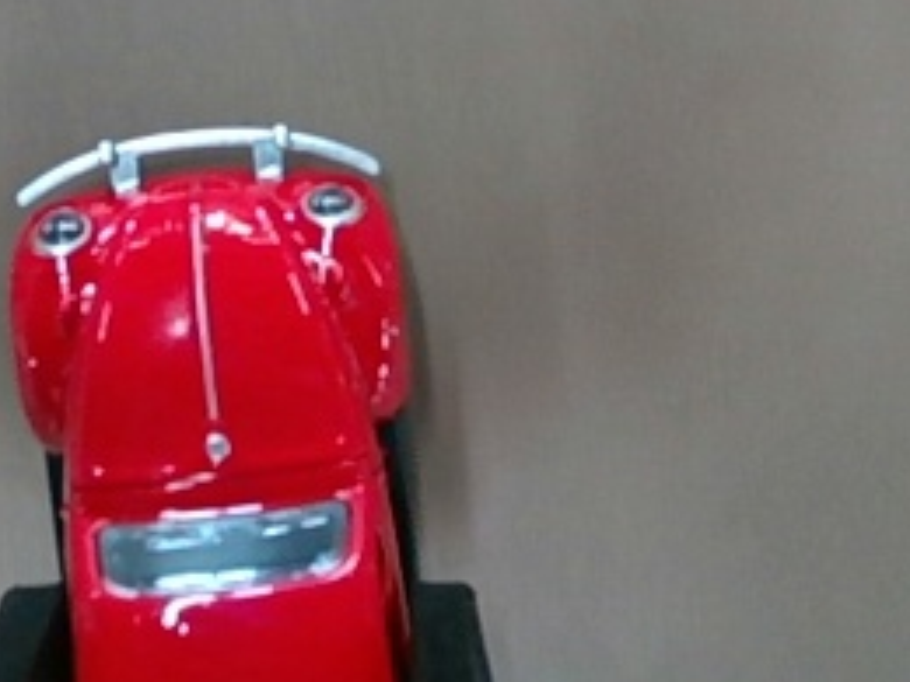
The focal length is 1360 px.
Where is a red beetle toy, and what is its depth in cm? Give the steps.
Pixel: (211, 334)
Endpoints: (64, 559), (403, 541)
Apparent size = sqrt((403 - 64)**2 + (559 - 541)**2) = 339 px
Actual size ~ 3.4 cm
Distance = focal length * actual size / apparent size = 1360 * 3.4 / 339 = 13.6 cm
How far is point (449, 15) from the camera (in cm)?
17.0
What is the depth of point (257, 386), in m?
0.133
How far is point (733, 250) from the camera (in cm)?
17.3
